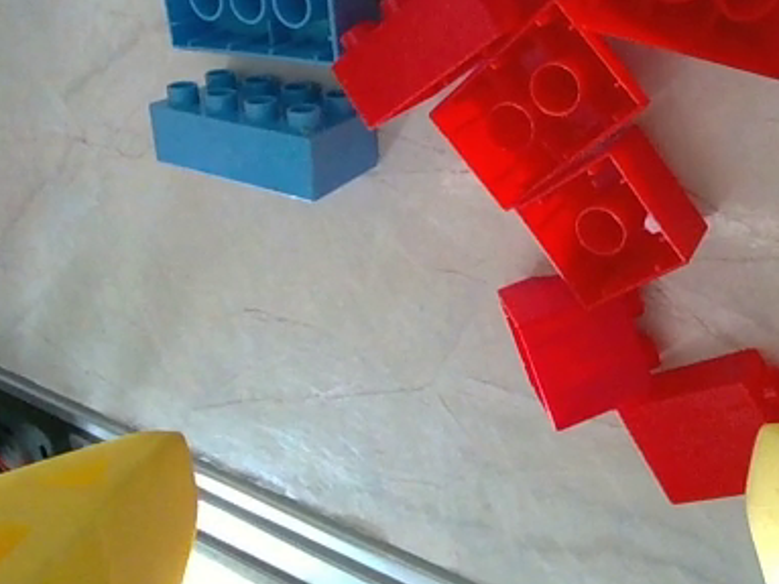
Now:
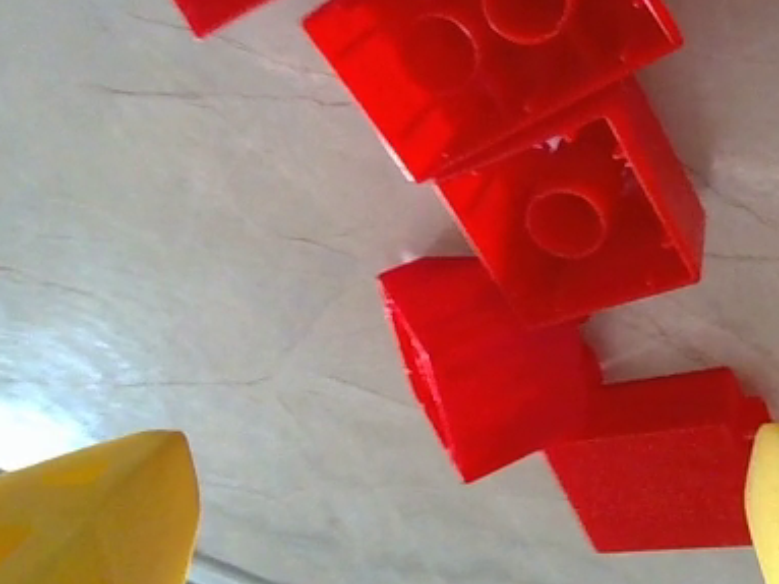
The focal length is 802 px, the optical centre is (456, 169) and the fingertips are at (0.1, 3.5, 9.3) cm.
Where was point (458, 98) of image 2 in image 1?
[526, 154]
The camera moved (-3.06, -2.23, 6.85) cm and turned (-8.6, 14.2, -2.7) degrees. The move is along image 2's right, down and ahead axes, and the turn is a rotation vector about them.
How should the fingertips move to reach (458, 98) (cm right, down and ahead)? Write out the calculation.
In image 1: (526, 154)
Lens distortion: small
Without the rotation = (526, 154) rotated by (8.6, -14.2, 2.7) degrees = (329, 30)
Disparity in x = 329 − 458 = -129 px
Pixels from centre = 329 − 456 = -127 px
Depth = (focal length × move right − pixels from centre × move ahead) / disparity = (802 × (-3.06) − (-127) × 6.85) / (-129) = (-2454.12 − (-869.95)) / (-129) = -1584.17 / (-129) = 12.3 cm
Right of the camera = (x − centre x) × depth / focal length = (458 − 456) × 12.3 / 802 = 0.0 cm
Down from the camera = (y − centre y) × depth / focal length = (98 − 169) × 12.3 / 802 = -1.1 cm
From the fingertips = (right, down, depth) − fingertips = (0.0, -1.1, 12.3) − (0.1, 3.5, 9.3) = (-0.1, -4.6, 3.0) cm
Would closing now pinch that exact spot? no
